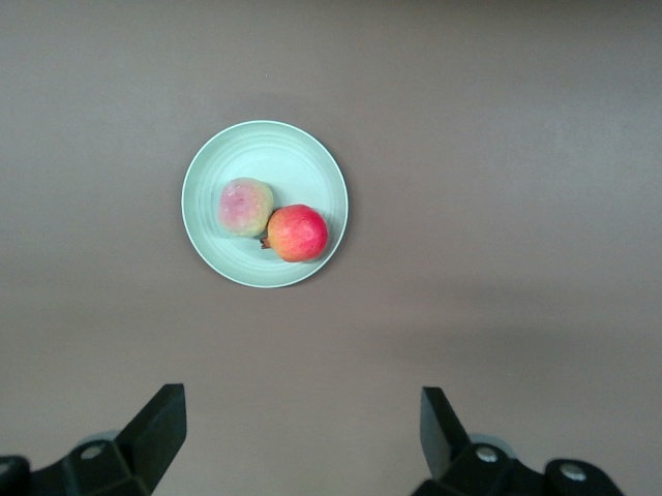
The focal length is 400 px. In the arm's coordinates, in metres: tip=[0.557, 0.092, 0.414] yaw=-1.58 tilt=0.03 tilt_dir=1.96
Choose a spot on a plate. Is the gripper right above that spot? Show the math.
Plate: pixel (299, 155)
Where the gripper would land: (332, 255)
Gap right in the image: about -0.044 m
Gap up in the image: about 0.139 m
Image right, in the arm's axes = (cos(yaw), sin(yaw)) = (cos(-1.58), sin(-1.58)) = (-0.009, -1.000)
Image up, in the arm's axes = (-sin(yaw), cos(yaw)) = (1.000, -0.009)
Move = gap right * image right + gap up * image up = -0.044 * (-0.009, -1.000) + 0.139 * (1.000, -0.009) = (0.139, 0.043) m
New position = tip + move = (0.557, 0.092) + (0.139, 0.043) = (0.696, 0.135) m
Length of the move = sqrt(0.139^2 + 0.043^2) = 0.145 m
Lined up (within 0.02 m)? 0.145 >= 0.02, so no
